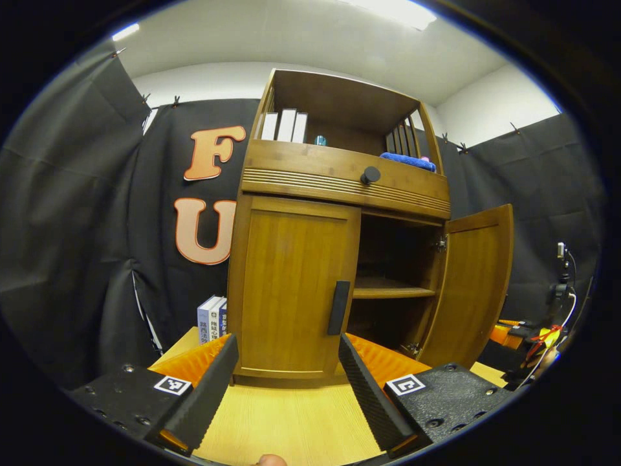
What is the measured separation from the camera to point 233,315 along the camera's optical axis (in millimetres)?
413

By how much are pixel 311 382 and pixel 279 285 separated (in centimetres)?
42.5

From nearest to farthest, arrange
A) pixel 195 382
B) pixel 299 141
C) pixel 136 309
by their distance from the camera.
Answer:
pixel 195 382, pixel 299 141, pixel 136 309

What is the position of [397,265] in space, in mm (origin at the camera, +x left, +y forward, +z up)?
(-340, 744, -138)

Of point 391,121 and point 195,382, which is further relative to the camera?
point 391,121

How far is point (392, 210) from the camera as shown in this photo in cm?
48.8

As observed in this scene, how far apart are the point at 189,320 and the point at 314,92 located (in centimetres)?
133.0

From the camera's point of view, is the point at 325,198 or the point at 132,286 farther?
the point at 132,286

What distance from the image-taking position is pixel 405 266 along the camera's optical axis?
0.689m

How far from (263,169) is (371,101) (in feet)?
2.076

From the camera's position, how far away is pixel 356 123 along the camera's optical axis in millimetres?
859

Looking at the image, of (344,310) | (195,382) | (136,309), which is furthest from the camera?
(136,309)

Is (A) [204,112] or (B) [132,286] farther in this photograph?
(A) [204,112]

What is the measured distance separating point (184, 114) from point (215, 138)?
315mm

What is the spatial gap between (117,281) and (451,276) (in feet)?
4.014

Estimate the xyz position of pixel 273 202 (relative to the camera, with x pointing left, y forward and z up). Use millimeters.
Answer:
(80, 439, 76)

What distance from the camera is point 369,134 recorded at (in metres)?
0.909

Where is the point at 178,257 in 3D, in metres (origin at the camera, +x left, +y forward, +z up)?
(0.605, 0.805, -0.126)

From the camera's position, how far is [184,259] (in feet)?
2.655

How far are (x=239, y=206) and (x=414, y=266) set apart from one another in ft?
1.918

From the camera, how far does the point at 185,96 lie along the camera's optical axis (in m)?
0.800

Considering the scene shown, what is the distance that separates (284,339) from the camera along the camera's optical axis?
0.435 metres

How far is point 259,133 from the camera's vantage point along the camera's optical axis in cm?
49.1
